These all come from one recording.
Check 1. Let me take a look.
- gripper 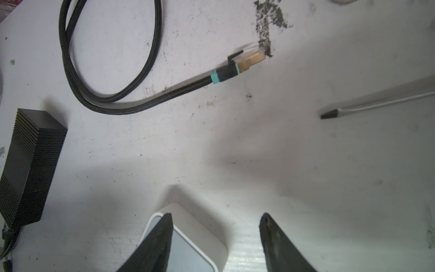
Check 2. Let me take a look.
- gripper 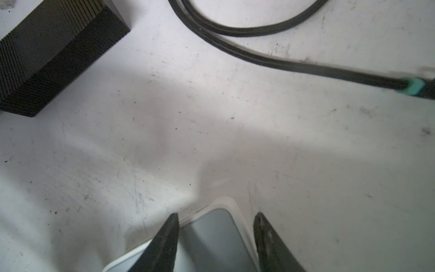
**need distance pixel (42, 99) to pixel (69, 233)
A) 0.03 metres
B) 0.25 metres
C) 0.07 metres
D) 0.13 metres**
D

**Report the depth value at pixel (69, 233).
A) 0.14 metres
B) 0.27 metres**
A

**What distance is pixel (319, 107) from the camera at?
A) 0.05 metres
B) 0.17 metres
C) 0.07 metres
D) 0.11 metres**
D

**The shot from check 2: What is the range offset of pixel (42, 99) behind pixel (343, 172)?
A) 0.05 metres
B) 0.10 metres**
A

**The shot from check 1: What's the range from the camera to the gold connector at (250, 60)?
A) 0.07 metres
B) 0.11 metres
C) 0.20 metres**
B

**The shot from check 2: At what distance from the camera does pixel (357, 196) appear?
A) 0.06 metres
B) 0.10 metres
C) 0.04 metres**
B

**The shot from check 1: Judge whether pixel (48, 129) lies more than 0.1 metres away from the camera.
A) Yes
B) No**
A

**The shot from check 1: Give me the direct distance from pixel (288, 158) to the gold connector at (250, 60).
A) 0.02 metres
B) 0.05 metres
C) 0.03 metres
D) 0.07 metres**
D

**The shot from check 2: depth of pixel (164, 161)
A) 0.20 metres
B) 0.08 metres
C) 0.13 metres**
C

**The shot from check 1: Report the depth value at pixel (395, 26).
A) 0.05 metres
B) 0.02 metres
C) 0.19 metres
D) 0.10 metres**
D

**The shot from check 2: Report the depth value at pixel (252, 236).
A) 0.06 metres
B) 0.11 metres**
B

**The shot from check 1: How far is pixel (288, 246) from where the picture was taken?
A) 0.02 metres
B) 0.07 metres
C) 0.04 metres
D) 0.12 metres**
B

